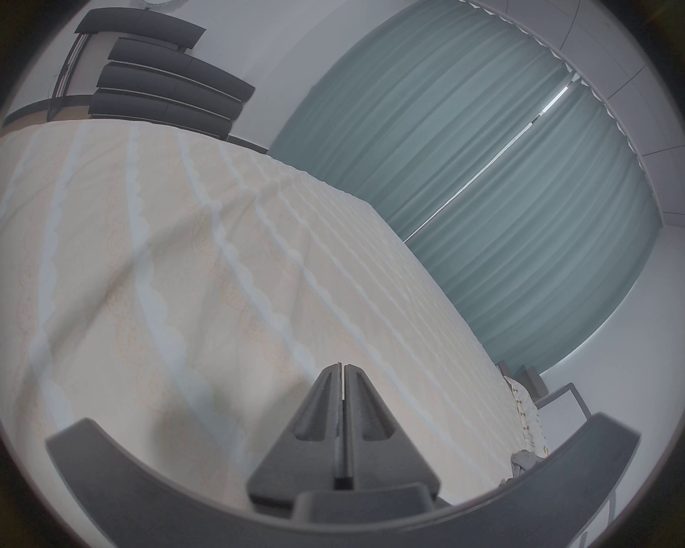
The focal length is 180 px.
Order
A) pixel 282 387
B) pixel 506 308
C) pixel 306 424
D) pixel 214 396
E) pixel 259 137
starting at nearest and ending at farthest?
pixel 306 424, pixel 214 396, pixel 282 387, pixel 506 308, pixel 259 137

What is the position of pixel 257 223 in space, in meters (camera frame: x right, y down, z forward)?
(-0.096, -0.057, 0.195)

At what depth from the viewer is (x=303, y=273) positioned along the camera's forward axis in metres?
0.198

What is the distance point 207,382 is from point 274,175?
1.189 feet

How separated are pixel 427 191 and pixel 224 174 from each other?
50.15 inches

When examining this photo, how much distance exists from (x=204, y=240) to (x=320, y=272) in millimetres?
131

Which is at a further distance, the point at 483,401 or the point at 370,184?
the point at 370,184

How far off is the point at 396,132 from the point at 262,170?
4.269 feet

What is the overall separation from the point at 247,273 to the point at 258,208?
11.3 cm

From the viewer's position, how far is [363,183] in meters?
1.320

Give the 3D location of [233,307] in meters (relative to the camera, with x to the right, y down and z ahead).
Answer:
(-0.075, 0.024, 0.116)

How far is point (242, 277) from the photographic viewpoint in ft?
0.453

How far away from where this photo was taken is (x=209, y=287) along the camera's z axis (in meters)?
0.112

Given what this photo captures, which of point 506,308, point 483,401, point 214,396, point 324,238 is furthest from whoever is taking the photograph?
point 506,308

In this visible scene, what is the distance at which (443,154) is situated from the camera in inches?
40.59

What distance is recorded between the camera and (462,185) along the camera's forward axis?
1.031 m

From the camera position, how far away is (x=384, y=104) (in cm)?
110.2

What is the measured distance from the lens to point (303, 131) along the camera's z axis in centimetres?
144.1

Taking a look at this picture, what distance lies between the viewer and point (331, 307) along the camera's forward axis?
19.5cm

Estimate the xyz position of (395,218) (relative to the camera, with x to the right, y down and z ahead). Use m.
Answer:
(0.387, -0.400, 1.278)

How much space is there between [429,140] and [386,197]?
1.727 ft

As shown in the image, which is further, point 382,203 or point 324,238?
point 382,203

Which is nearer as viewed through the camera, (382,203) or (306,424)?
(306,424)
